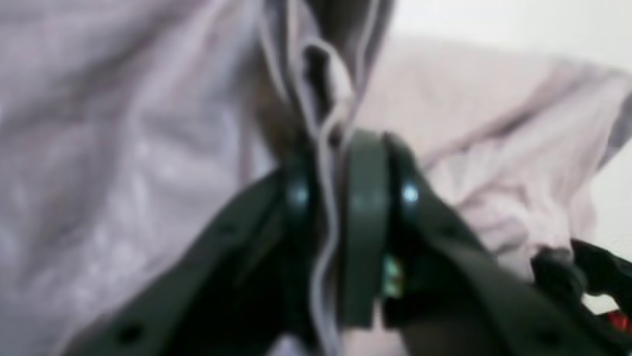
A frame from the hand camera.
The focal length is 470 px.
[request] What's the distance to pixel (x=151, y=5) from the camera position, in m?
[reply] 0.159 meters
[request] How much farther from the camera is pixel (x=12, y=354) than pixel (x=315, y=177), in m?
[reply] 0.054 meters
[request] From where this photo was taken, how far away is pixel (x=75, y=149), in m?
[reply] 0.156 meters
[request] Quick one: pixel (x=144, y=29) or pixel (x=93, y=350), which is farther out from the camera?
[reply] pixel (x=144, y=29)
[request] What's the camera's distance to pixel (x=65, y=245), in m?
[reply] 0.158 meters
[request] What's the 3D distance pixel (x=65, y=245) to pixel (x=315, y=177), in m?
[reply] 0.103 meters
